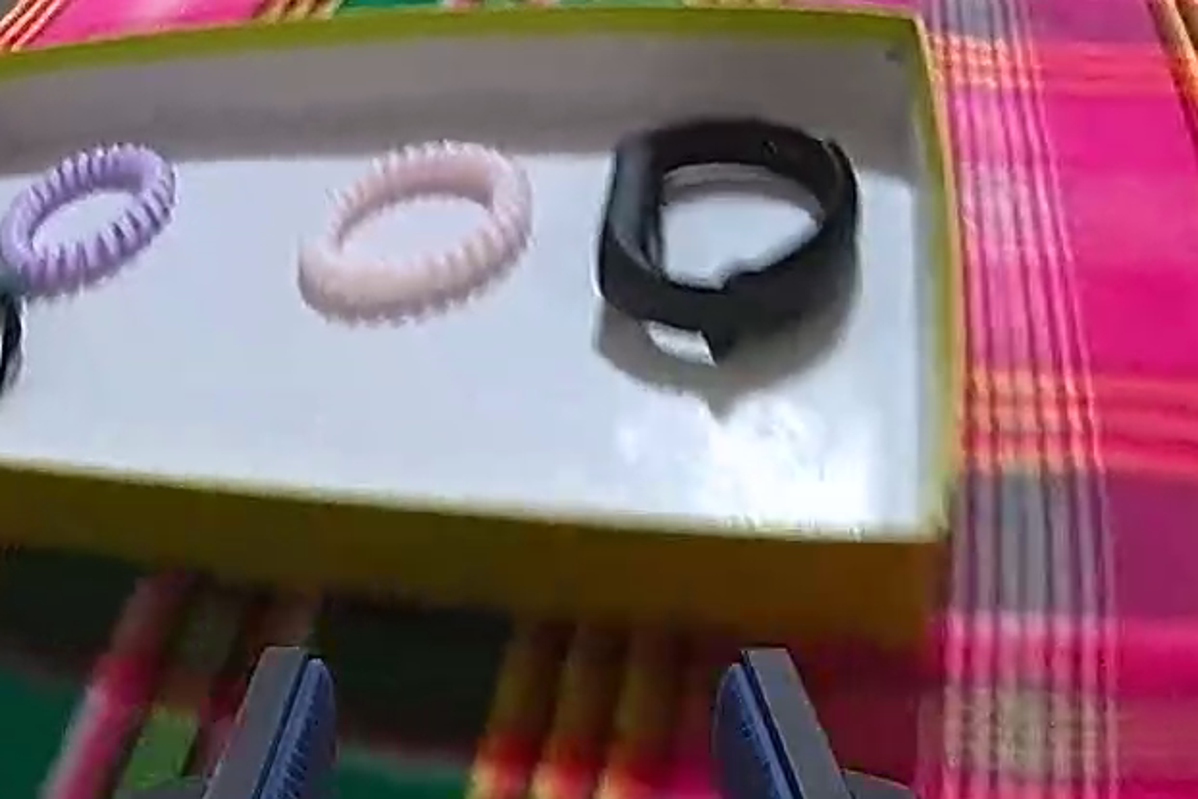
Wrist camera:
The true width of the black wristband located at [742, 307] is 52 mm.
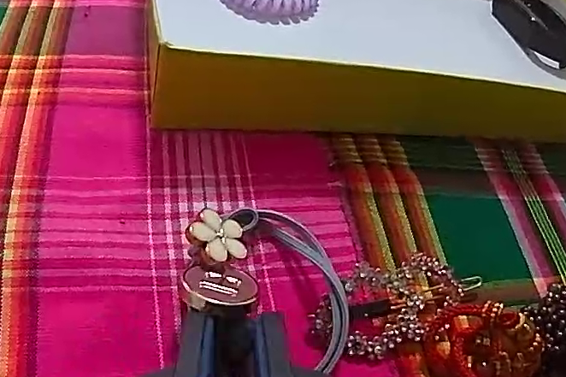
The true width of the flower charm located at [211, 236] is 15 mm.
